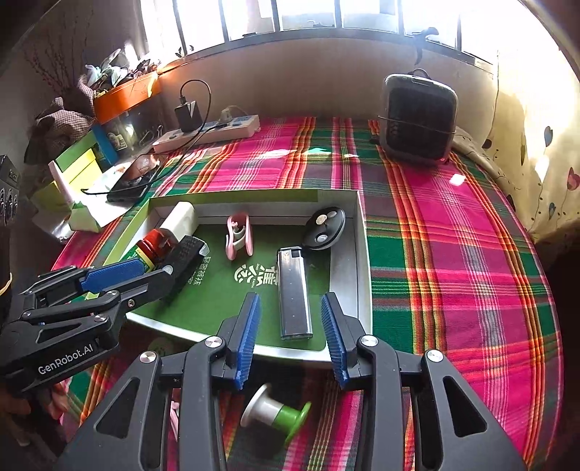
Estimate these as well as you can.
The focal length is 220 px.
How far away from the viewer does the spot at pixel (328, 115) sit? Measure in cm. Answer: about 45.4 centimetres
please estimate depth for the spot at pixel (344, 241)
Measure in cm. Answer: about 19.9 centimetres
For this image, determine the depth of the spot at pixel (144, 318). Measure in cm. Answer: about 16.5 centimetres
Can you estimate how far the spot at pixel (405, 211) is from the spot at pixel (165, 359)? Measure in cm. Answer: about 24.8 centimetres
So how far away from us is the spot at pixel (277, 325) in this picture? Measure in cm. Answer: about 15.7 centimetres
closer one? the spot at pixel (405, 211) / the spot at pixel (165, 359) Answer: the spot at pixel (165, 359)
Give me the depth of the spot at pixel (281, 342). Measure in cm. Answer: about 14.8 centimetres
